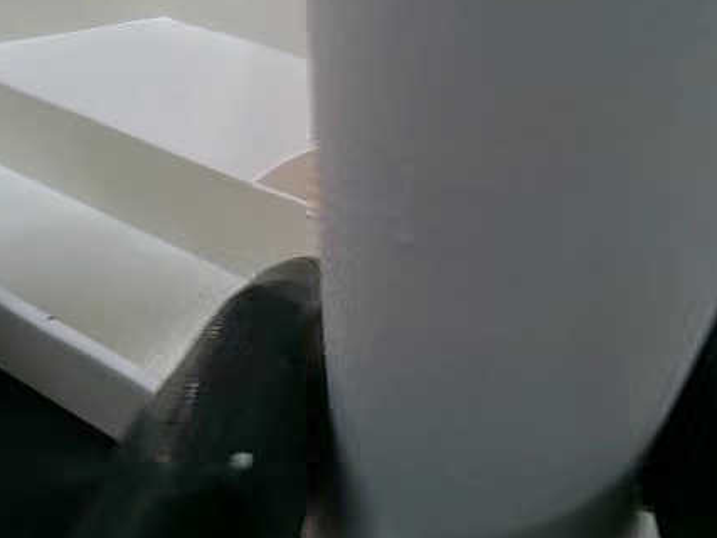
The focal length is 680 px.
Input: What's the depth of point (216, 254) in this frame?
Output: 19.5 centimetres
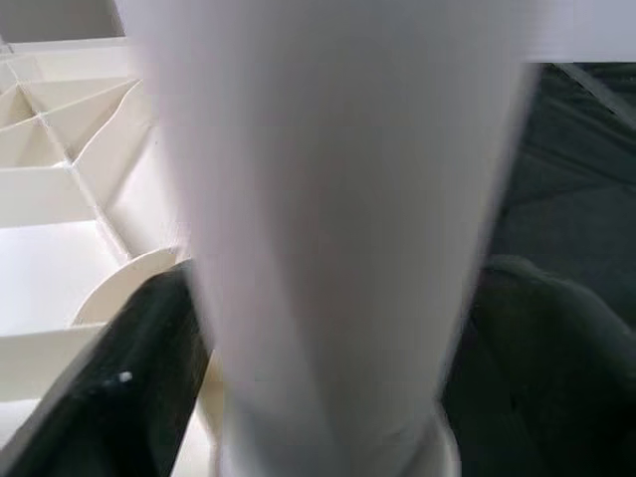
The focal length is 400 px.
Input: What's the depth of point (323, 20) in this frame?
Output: 3.7 centimetres
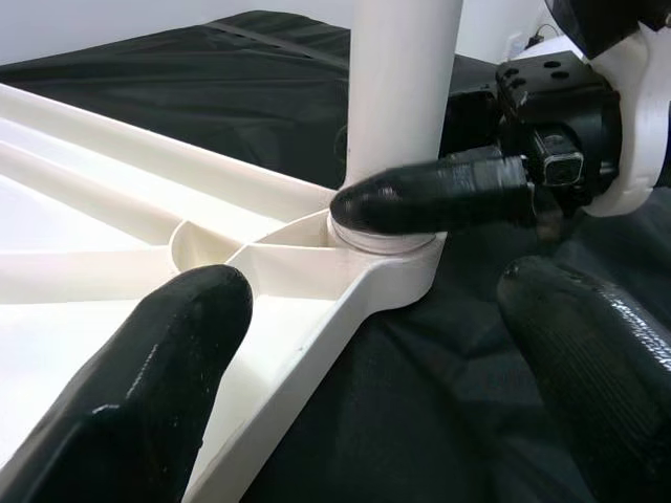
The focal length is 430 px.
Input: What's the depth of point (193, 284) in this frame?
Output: 8.3 centimetres
